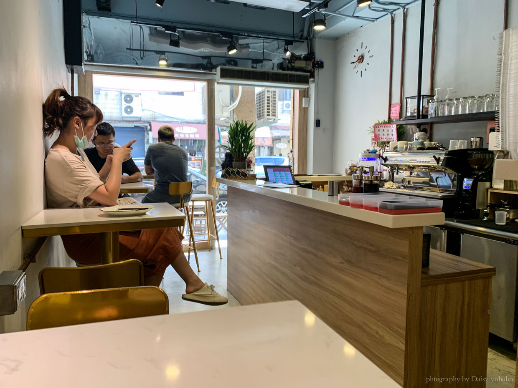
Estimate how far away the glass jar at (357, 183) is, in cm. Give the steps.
Edges: (357, 174), (357, 192)
True size ≈ 10.3 cm
Apparent size = 192 - 174 = 18 px
Focal length ≈ 390 px
Distance from the camera = focal length · true size / apparent size = 390 · 10.3 / 18 = 223.2 cm
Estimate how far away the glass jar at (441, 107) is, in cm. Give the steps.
Edges: (443, 100), (441, 116)
True size ≈ 16.7 cm
Apparent size = √((443 - 441)² + (116 - 100)²) = 16 px
Distance from the camera = focal length · true size / apparent size = 390 · 16.7 / 16 = 407.1 cm
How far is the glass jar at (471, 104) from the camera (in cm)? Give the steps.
Edges: (472, 96), (471, 113)
True size ≈ 16.5 cm
Apparent size = √((472 - 471)² + (113 - 96)²) = 17 px
Distance from the camera = focal length · true size / apparent size = 390 · 16.5 / 17 = 378.5 cm
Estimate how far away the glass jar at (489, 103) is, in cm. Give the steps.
Edges: (489, 94), (489, 111)
True size ≈ 15.8 cm
Apparent size = 111 - 94 = 17 px
Distance from the camera = focal length · true size / apparent size = 390 · 15.8 / 17 = 362.5 cm
